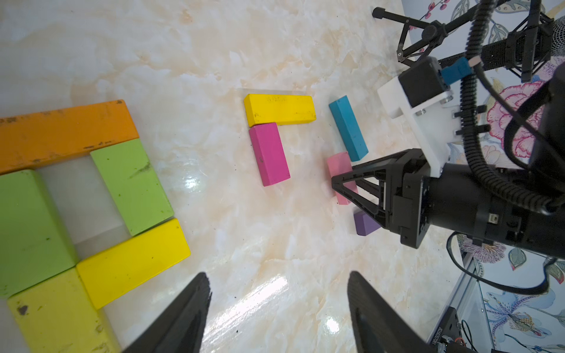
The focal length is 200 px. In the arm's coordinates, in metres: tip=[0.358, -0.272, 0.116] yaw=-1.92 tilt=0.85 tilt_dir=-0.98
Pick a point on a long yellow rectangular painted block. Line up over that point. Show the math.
Long yellow rectangular painted block: pixel (120, 267)
Going straight down, the gripper lands at: (216, 250)
Offset right in the picture ≈ -0.067 m
Offset up in the picture ≈ -0.001 m
Picture right, in the arm's axes = (cos(yaw), sin(yaw)) = (cos(-1.92), sin(-1.92)) = (-0.342, -0.940)
Picture up, in the arm's axes = (-sin(yaw), cos(yaw)) = (0.940, -0.342)
Move = offset right × picture right + offset up × picture up = -0.067 × (-0.342, -0.940) + (-0.001) × (0.940, -0.342) = (0.022, 0.063) m
Goal = tip + move = (0.358, -0.272) + (0.022, 0.063) = (0.380, -0.209) m
Length of the move = √(0.022² + 0.063²) = 0.067 m
Lined up already (within 0.02 m)? 0.067 ≥ 0.02, so no
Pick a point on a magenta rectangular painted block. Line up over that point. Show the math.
Magenta rectangular painted block: pixel (263, 134)
Going straight down, the gripper lands at: (216, 250)
Offset right in the picture ≈ 0.038 m
Offset up in the picture ≈ 0.106 m
Picture right, in the arm's axes = (cos(yaw), sin(yaw)) = (cos(-1.92), sin(-1.92)) = (-0.342, -0.940)
Picture up, in the arm's axes = (-sin(yaw), cos(yaw)) = (0.940, -0.342)
Move = offset right × picture right + offset up × picture up = 0.038 × (-0.342, -0.940) + 0.106 × (0.940, -0.342) = (0.087, -0.072) m
Goal = tip + move = (0.358, -0.272) + (0.087, -0.072) = (0.445, -0.344) m
Length of the move = √(0.087² + (-0.072)²) = 0.113 m
Lined up already (within 0.02 m)? 0.113 ≥ 0.02, so no
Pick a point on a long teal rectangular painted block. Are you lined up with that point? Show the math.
Long teal rectangular painted block: pixel (340, 107)
Going straight down, the gripper lands at: (216, 250)
Offset right in the picture ≈ 0.159 m
Offset up in the picture ≈ 0.169 m
Picture right, in the arm's axes = (cos(yaw), sin(yaw)) = (cos(-1.92), sin(-1.92)) = (-0.342, -0.940)
Picture up, in the arm's axes = (-sin(yaw), cos(yaw)) = (0.940, -0.342)
Move = offset right × picture right + offset up × picture up = 0.159 × (-0.342, -0.940) + 0.169 × (0.940, -0.342) = (0.104, -0.207) m
Goal = tip + move = (0.358, -0.272) + (0.104, -0.207) = (0.462, -0.479) m
Length of the move = √(0.104² + (-0.207)²) = 0.232 m
Lined up (within 0.02 m)? 0.232 ≥ 0.02, so no
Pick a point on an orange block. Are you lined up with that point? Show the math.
Orange block: pixel (46, 137)
Going straight down, the gripper lands at: (216, 250)
Offset right in the picture ≈ -0.111 m
Offset up in the picture ≈ 0.074 m
Picture right, in the arm's axes = (cos(yaw), sin(yaw)) = (cos(-1.92), sin(-1.92)) = (-0.342, -0.940)
Picture up, in the arm's axes = (-sin(yaw), cos(yaw)) = (0.940, -0.342)
Move = offset right × picture right + offset up × picture up = -0.111 × (-0.342, -0.940) + 0.074 × (0.940, -0.342) = (0.108, 0.079) m
Goal = tip + move = (0.358, -0.272) + (0.108, 0.079) = (0.466, -0.193) m
Length of the move = √(0.108² + 0.079²) = 0.134 m
Lined up (within 0.02 m)? 0.134 ≥ 0.02, so no
